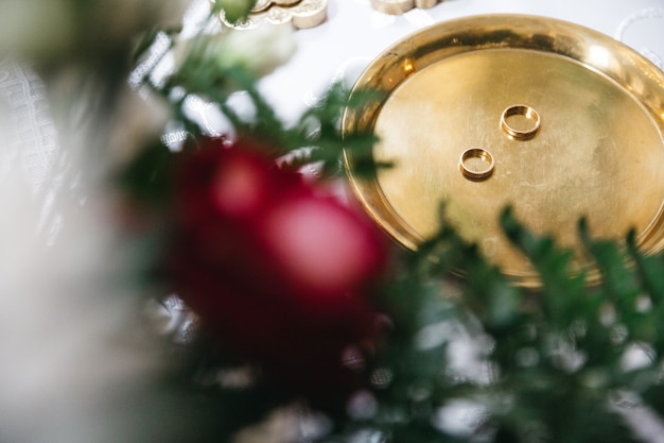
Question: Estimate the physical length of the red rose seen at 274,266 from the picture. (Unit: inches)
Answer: Around 2.8 in, longest side.

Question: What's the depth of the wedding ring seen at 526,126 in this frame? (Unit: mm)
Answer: Close to 565 mm.

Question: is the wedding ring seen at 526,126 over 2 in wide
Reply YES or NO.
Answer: NO

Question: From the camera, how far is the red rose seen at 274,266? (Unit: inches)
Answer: Estimated at 10.1 in.

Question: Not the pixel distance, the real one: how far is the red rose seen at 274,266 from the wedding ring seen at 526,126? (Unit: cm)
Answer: roughly 33.7 cm

